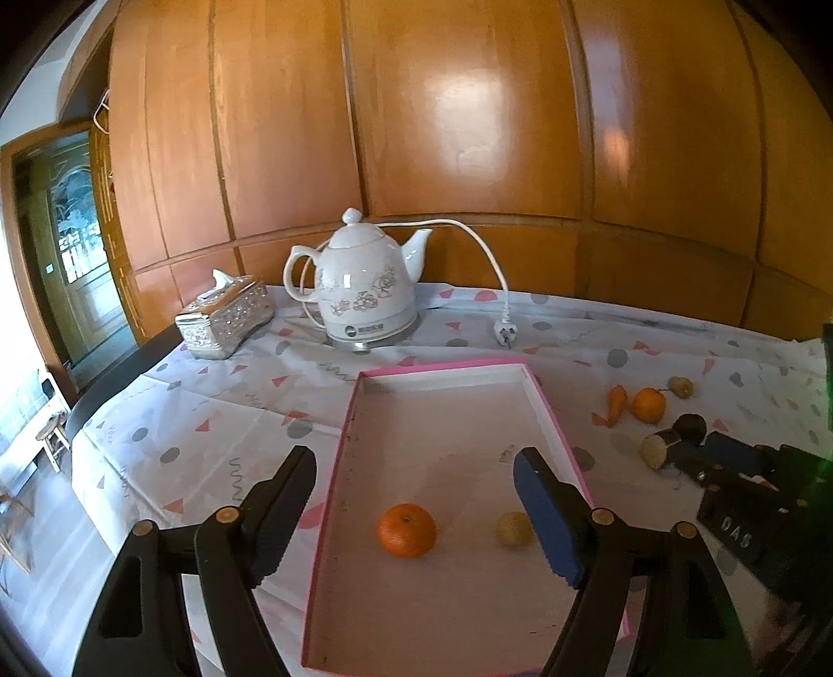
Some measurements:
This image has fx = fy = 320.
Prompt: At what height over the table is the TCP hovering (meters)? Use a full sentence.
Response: To bring its tips level with the table, the hand must descend 0.127 meters.

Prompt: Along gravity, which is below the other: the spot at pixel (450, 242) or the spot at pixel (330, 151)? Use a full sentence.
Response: The one that's lower is the spot at pixel (450, 242).

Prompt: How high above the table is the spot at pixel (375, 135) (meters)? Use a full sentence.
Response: Measured up from the table, the spot at pixel (375, 135) is at 0.315 meters.

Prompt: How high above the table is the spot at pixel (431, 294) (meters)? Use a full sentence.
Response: Relative to the table, the height of the spot at pixel (431, 294) is 0.024 meters.

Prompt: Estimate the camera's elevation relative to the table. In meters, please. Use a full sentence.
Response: The camera is 0.227 meters above the table.

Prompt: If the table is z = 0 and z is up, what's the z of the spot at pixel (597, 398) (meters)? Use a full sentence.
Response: Measured up from the table, the spot at pixel (597, 398) is at 0.000 meters.

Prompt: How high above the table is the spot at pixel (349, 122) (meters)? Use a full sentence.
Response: Measured up from the table, the spot at pixel (349, 122) is at 0.353 meters.

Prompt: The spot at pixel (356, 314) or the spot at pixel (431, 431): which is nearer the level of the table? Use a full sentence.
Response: The one that's lower is the spot at pixel (431, 431).

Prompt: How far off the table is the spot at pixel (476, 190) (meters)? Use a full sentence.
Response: Measured up from the table, the spot at pixel (476, 190) is at 0.198 meters.

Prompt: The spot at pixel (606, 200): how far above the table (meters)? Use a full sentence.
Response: Measured up from the table, the spot at pixel (606, 200) is at 0.195 meters.

